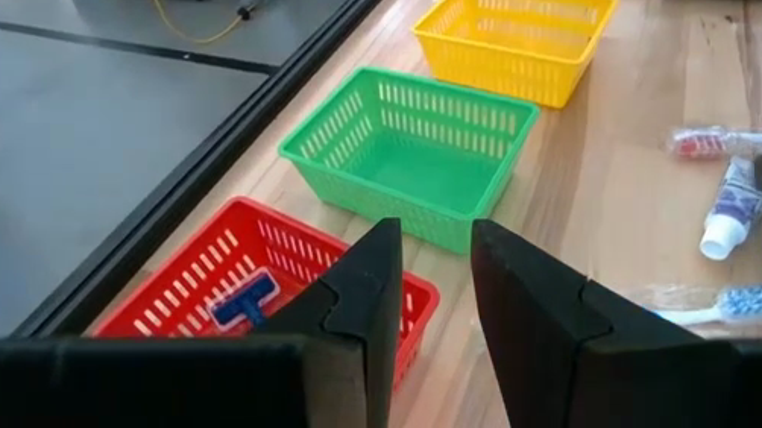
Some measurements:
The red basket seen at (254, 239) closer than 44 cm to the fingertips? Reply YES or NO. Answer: YES
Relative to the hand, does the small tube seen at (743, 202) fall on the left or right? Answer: right
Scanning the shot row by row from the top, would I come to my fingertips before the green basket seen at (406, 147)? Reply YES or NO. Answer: NO
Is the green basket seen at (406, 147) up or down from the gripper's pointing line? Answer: down
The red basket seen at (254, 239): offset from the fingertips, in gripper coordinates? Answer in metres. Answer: 0.102 m left, 0.103 m down, 0.186 m forward
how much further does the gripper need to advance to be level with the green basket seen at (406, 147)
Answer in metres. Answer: 0.289 m
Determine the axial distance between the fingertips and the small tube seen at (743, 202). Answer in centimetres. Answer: 18.0 cm
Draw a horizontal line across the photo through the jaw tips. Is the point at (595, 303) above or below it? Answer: below
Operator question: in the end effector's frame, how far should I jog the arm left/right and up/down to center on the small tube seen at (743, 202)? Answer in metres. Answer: 0.206 m right, 0.074 m down
